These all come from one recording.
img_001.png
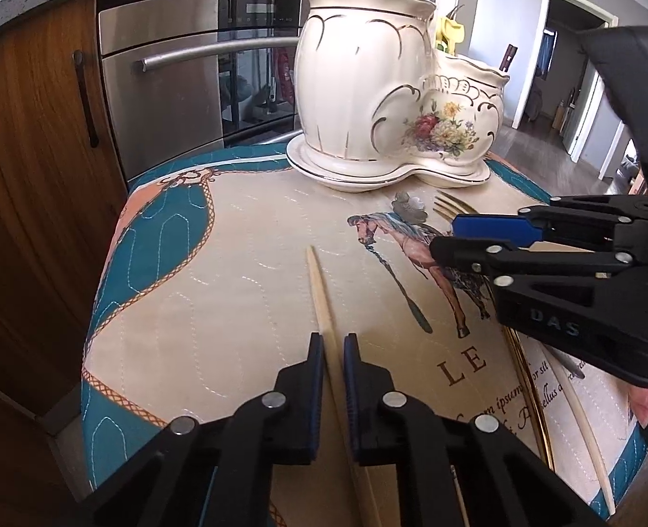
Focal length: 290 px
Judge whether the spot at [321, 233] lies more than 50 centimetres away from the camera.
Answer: no
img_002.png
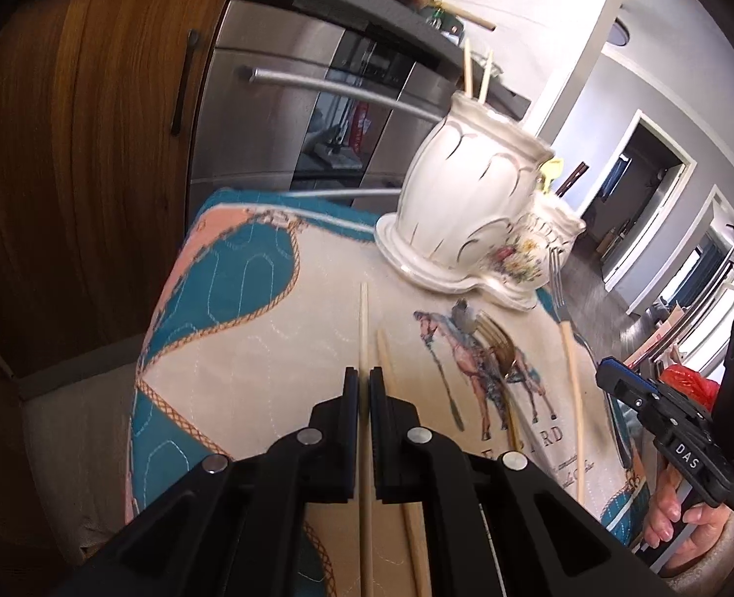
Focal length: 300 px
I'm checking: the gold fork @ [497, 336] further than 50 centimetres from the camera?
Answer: no
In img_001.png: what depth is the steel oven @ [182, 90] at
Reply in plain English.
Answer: The steel oven @ [182, 90] sits 38.0 centimetres from the camera.
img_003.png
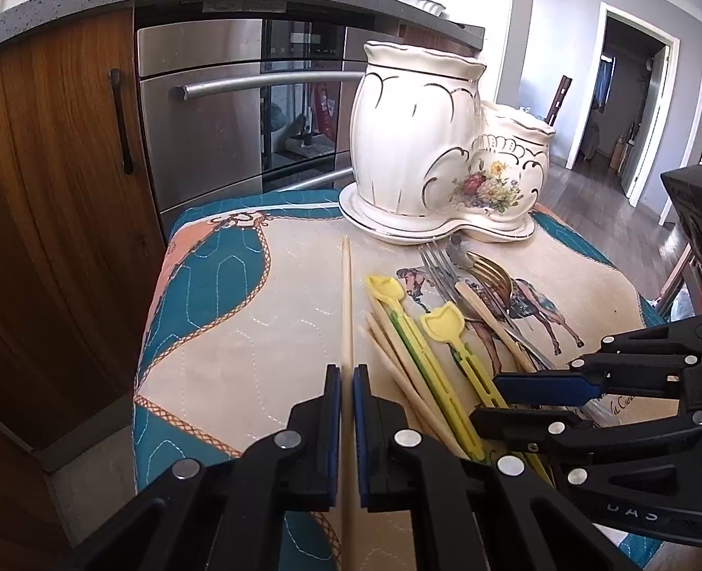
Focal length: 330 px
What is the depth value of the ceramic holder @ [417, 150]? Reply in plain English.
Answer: The ceramic holder @ [417, 150] has a depth from the camera of 19.2 centimetres.
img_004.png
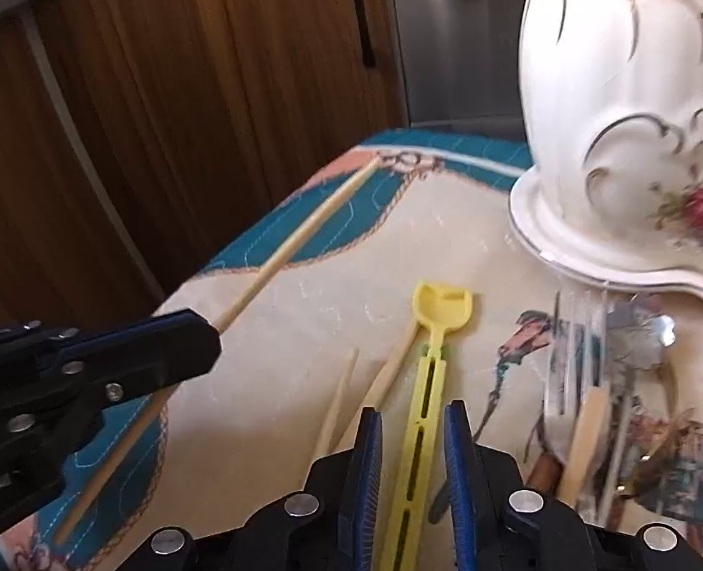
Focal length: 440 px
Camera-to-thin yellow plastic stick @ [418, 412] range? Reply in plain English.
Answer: From where the picture was taken, the thin yellow plastic stick @ [418, 412] is about 15.0 centimetres away.
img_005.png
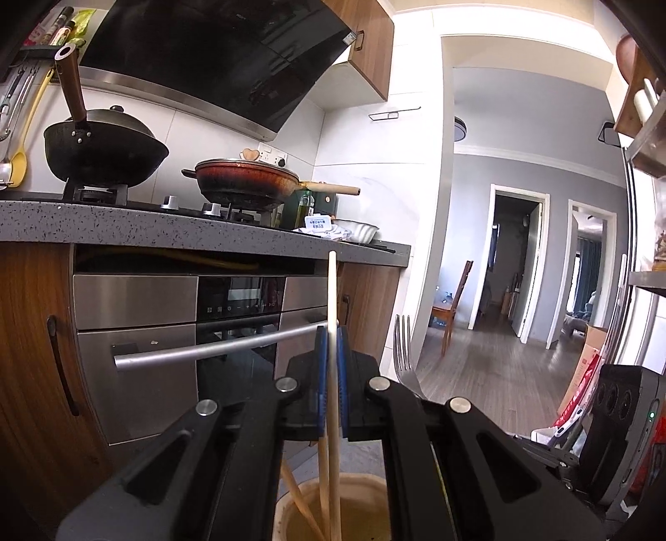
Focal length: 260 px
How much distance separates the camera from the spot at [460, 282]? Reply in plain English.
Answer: The distance between the lens and the spot at [460, 282] is 202.2 centimetres.
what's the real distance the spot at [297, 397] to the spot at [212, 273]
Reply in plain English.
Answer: The straight-line distance between the spot at [297, 397] and the spot at [212, 273] is 36.1 centimetres.
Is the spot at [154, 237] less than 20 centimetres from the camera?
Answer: no
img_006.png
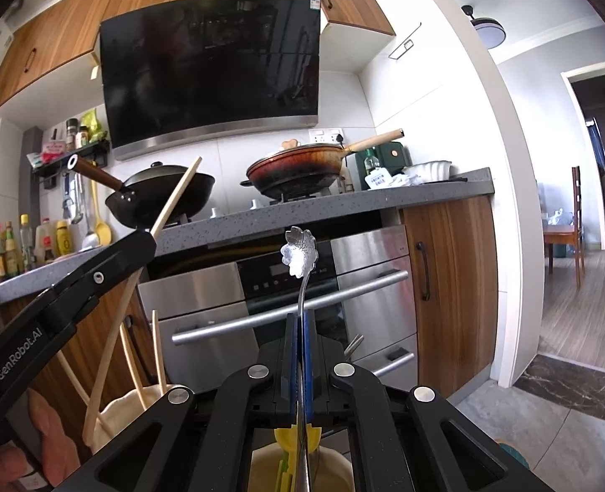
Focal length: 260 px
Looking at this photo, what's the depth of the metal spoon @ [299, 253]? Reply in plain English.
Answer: The metal spoon @ [299, 253] is at a depth of 13.6 centimetres.
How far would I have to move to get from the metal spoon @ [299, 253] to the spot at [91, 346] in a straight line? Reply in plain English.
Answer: The real-world distance between the metal spoon @ [299, 253] and the spot at [91, 346] is approximately 53.3 centimetres.
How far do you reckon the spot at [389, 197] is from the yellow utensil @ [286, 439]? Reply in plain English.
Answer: Between the spot at [389, 197] and the yellow utensil @ [286, 439], the distance is 52.3 centimetres.
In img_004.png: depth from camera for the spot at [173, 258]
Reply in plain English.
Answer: The spot at [173, 258] is at a depth of 70.1 centimetres.
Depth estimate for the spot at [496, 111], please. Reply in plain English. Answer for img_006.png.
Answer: The distance from the camera to the spot at [496, 111] is 60.1 centimetres.
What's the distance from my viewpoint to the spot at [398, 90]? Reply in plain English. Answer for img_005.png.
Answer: The camera is separated from the spot at [398, 90] by 100.0 centimetres.
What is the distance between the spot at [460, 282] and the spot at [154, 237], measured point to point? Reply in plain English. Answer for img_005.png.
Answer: The Euclidean distance from the spot at [460, 282] to the spot at [154, 237] measures 222.3 centimetres.
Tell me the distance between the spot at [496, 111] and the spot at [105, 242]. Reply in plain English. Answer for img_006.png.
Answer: The direct distance between the spot at [496, 111] and the spot at [105, 242] works out to 154.5 centimetres.
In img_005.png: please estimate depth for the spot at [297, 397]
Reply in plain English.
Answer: The spot at [297, 397] is at a depth of 7.7 centimetres.
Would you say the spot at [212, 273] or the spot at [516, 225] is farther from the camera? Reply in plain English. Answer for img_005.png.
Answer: Of the spot at [212, 273] and the spot at [516, 225], the one sitting further away is the spot at [516, 225].
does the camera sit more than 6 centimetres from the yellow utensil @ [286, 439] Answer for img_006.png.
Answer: yes
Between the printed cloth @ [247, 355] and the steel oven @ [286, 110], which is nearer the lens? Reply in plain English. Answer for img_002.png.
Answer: When the steel oven @ [286, 110] and the printed cloth @ [247, 355] are compared by distance to the camera, the closer is the printed cloth.
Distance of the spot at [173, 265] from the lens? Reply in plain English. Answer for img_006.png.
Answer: The distance from the camera to the spot at [173, 265] is 48.0 centimetres.
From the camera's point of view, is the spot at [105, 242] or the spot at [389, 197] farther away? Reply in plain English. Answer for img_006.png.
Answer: Between the spot at [389, 197] and the spot at [105, 242], the more distant from the lens is the spot at [105, 242].
